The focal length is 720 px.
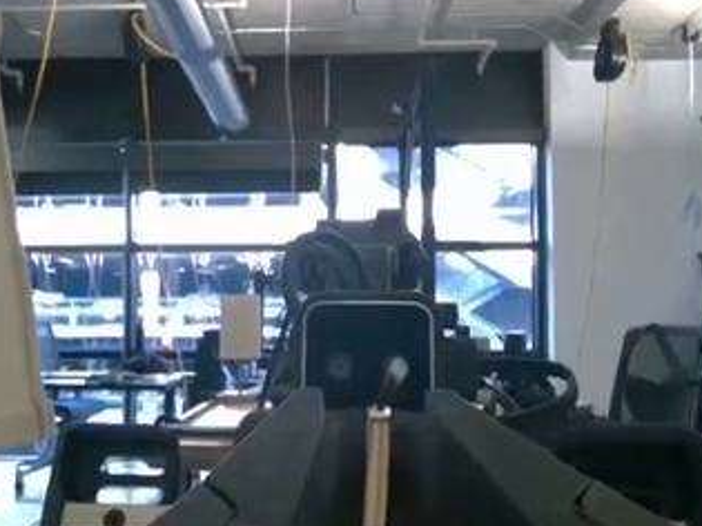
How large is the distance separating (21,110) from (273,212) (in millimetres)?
1856

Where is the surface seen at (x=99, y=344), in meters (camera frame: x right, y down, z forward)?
(-1.615, 0.522, 4.516)

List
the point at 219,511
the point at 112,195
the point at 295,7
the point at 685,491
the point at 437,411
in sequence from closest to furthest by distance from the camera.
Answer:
the point at 219,511, the point at 437,411, the point at 685,491, the point at 295,7, the point at 112,195

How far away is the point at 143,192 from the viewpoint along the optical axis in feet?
15.34

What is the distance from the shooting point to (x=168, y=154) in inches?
185.20

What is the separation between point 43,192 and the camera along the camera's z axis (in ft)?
15.36

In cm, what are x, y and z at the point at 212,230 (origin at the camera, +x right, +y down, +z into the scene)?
(-89.5, -20.4, 463.3)

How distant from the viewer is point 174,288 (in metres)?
4.58

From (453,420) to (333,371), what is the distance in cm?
13.7

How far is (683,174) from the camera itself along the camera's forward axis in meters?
4.54

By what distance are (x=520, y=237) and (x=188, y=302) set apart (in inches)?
85.16

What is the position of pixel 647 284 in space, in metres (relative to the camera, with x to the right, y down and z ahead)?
(1.806, 0.135, 4.502)

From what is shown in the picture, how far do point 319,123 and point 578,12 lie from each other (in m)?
1.69

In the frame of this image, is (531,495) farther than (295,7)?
No

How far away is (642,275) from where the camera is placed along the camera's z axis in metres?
4.51

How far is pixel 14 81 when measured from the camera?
15.761 feet

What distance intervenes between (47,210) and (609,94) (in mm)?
3665

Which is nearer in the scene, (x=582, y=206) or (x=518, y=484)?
(x=518, y=484)

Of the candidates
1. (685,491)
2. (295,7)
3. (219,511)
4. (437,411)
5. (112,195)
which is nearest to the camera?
(219,511)

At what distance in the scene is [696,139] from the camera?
14.923ft

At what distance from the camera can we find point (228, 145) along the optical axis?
471.2 centimetres

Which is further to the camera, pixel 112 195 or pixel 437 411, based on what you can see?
pixel 112 195

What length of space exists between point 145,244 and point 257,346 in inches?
87.16
